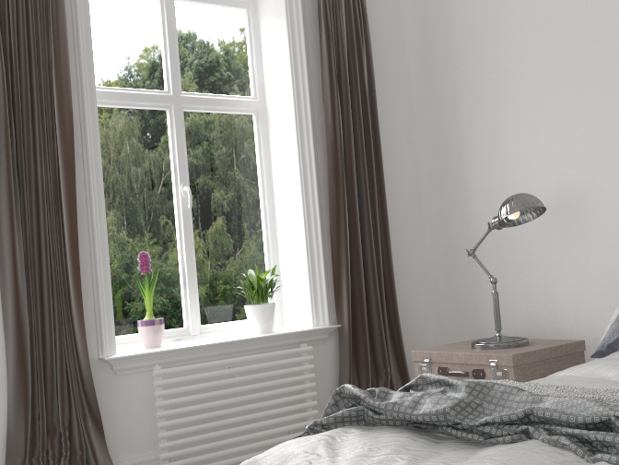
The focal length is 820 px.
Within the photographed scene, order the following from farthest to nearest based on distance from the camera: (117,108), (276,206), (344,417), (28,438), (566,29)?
(276,206), (117,108), (566,29), (28,438), (344,417)

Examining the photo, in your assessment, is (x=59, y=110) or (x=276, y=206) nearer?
(x=59, y=110)

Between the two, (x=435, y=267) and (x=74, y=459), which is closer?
(x=74, y=459)

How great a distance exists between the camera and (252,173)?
185 inches

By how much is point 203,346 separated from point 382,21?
2258 mm

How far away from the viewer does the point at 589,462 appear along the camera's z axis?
69.2 inches

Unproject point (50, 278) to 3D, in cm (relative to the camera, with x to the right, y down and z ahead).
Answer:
(-111, 20, 358)

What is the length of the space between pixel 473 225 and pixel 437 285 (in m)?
0.47

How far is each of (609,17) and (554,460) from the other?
2695 mm

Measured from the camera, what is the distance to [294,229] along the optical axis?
4565 millimetres

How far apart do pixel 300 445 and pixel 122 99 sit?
2.59m

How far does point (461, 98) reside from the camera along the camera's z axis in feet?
15.1

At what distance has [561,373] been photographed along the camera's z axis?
9.89ft

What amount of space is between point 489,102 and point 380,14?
0.94 metres

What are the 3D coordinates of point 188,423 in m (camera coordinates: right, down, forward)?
(-0.58, 0.92, 3.96)

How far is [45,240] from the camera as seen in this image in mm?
3575

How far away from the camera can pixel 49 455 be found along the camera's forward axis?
3.50m

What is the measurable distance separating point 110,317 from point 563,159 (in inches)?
91.9

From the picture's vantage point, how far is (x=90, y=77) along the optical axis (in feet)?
12.7

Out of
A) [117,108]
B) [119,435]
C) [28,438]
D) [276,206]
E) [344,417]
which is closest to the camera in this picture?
[344,417]

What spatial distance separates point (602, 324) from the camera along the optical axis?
3900mm

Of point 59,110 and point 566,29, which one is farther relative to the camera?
point 566,29

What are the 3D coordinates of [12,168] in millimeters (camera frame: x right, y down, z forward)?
(-1263, -272, 3554)
